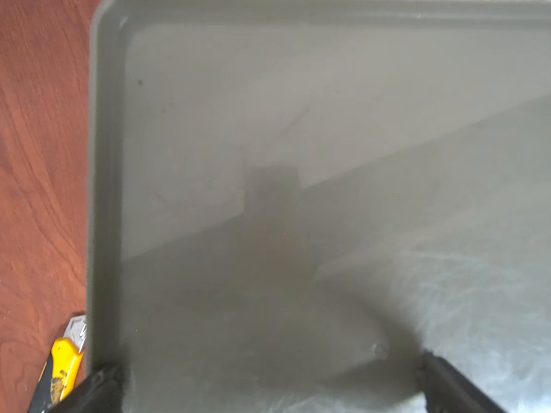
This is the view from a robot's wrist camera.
Relative to the jaws, the side-to-side position of the yellow-black utility knife is 20.8 cm left.
In the wrist view, the vertical jog that puts the tool tip in line with the yellow-black utility knife is 19.7 cm down.
Projected onto the approach axis, the distance from the fingertips to the yellow-black utility knife comes to 12.4 cm.
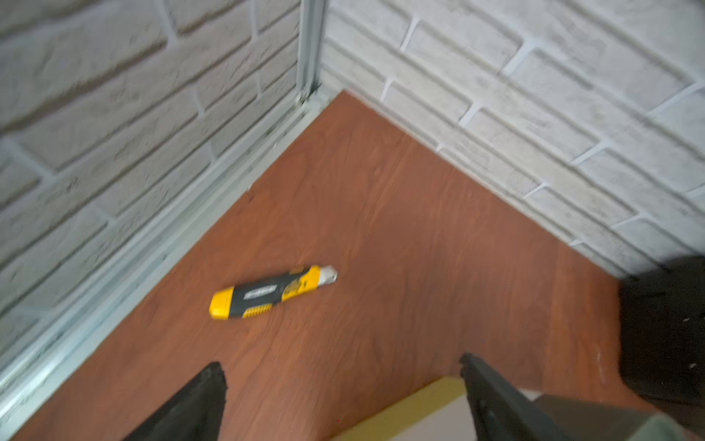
Relative to the jaws, the side-to-side position of the white logo is 10.1 cm left.
Projected onto the approach axis, the distance from the fingertips to the white logo comes to 18.1 cm.
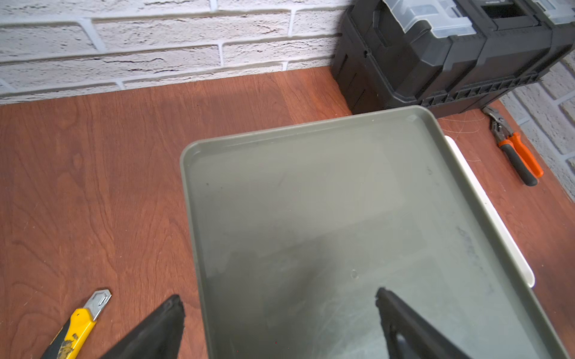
Relative to the jaws, the side-to-side position of the black toolbox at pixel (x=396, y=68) is 17.6 cm right.
Projected onto the approach axis, the distance from the fingertips to the yellow-black utility knife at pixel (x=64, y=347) comes to 6.7 cm.
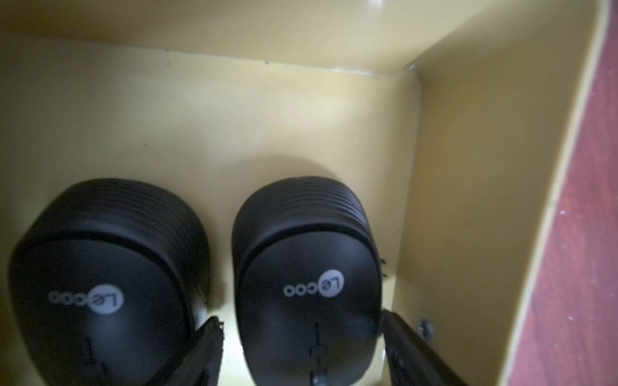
Relative to the jaws, the side-to-side position of the box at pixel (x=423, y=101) is 5.1 cm right.
Projected onto the approach axis, the distance from the fingertips to the box comes to 3.8 cm.
